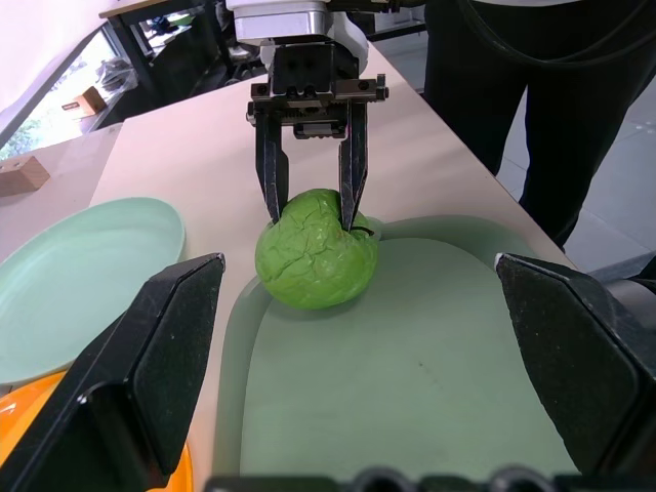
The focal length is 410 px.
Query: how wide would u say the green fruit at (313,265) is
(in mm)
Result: About 58 millimetres, judging by the image.
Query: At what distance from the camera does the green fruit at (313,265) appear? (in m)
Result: About 0.230 metres from the camera.
